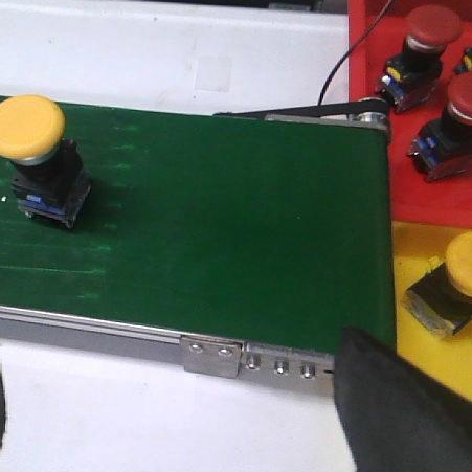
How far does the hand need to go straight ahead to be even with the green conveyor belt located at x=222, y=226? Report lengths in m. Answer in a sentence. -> In the gripper's forward direction, the gap from the tips to the green conveyor belt located at x=222, y=226 measures 0.18 meters.
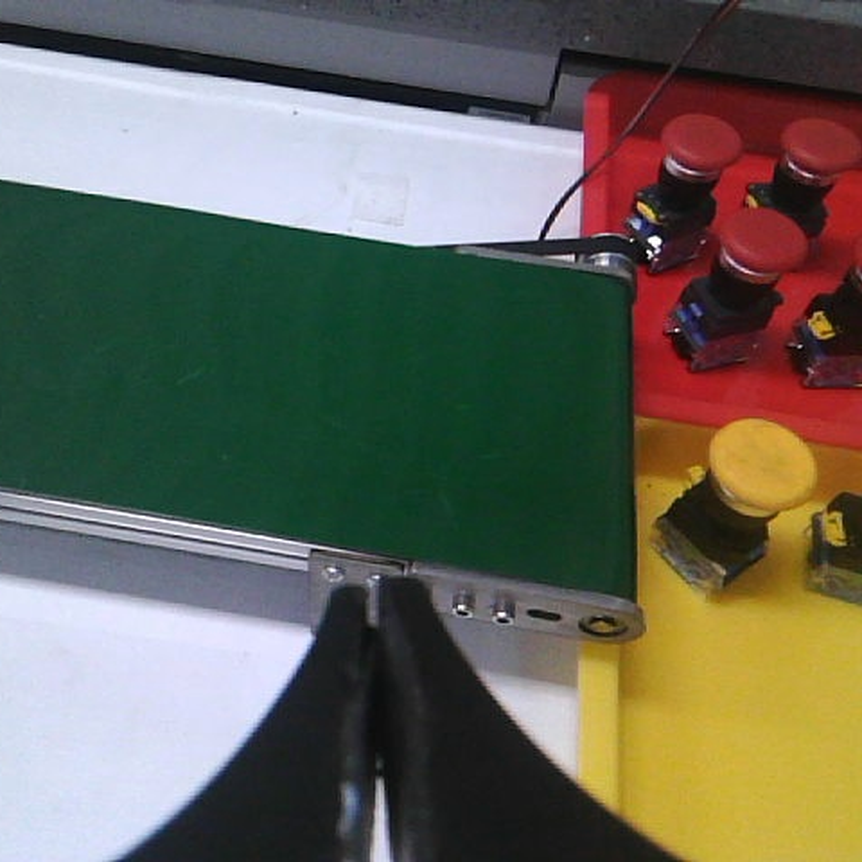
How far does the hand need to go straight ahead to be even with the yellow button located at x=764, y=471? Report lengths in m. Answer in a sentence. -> In the gripper's forward direction, the gap from the tips to the yellow button located at x=764, y=471 measures 0.19 meters.
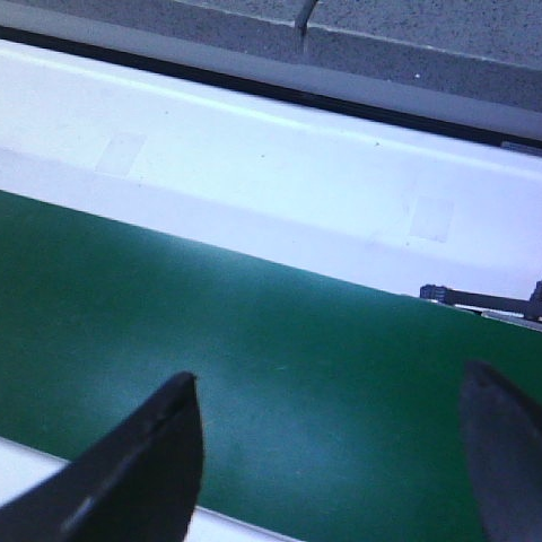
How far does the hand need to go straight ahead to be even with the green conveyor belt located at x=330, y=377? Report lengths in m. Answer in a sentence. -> In the gripper's forward direction, the gap from the tips to the green conveyor belt located at x=330, y=377 measures 0.17 meters.
